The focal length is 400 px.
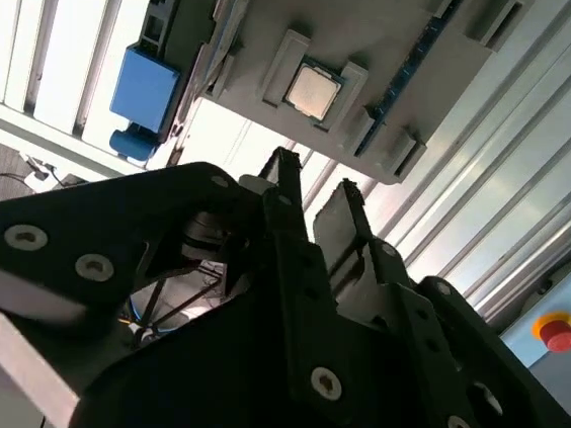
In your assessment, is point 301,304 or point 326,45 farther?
point 326,45

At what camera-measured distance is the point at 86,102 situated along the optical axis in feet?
1.049

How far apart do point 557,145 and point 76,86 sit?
0.390 m

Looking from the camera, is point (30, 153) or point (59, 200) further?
point (30, 153)

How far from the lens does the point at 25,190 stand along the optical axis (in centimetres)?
133.7

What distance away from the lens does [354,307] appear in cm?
11.5

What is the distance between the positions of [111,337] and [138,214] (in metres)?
0.027

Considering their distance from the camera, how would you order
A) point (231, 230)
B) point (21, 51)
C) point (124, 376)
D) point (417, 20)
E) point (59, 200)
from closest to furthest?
1. point (124, 376)
2. point (59, 200)
3. point (231, 230)
4. point (417, 20)
5. point (21, 51)

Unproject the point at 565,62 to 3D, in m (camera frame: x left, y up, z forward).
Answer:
(-0.206, 0.112, 0.292)

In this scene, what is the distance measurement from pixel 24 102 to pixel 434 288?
0.344 meters

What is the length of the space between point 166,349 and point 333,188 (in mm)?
301

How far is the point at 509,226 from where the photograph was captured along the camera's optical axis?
14.51 inches

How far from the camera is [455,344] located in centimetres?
10.8

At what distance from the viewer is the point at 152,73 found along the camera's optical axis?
14.8 centimetres

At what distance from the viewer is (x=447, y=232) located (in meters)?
0.374

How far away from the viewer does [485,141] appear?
12.83 inches

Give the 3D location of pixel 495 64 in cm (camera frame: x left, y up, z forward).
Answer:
(-15.5, 11.1, 29.4)

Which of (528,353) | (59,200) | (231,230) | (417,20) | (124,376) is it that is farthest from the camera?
(528,353)

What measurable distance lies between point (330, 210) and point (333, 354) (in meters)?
0.088

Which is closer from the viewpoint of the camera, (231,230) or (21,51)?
(231,230)

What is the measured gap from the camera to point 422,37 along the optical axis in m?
0.273

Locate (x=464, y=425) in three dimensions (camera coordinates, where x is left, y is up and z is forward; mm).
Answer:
(-32, -37, 70)
